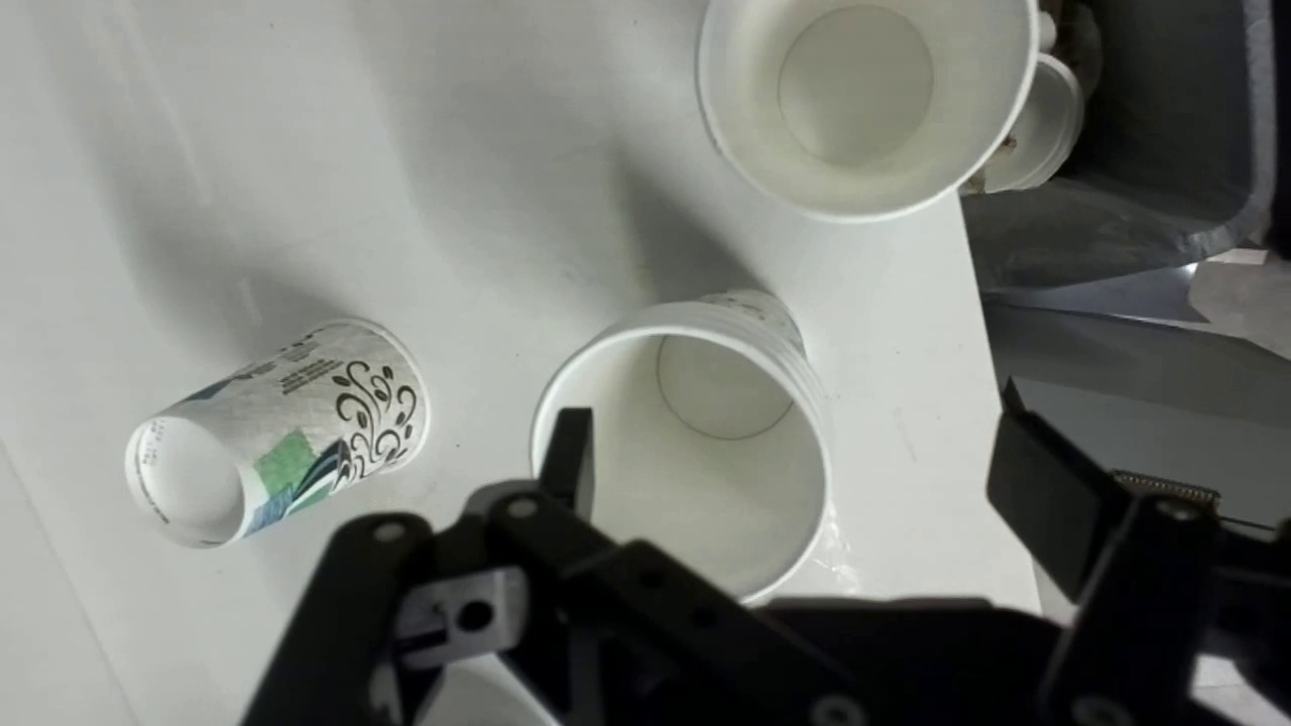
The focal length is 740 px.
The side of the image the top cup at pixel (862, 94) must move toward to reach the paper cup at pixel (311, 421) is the left.
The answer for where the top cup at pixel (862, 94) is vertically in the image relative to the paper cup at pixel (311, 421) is up.
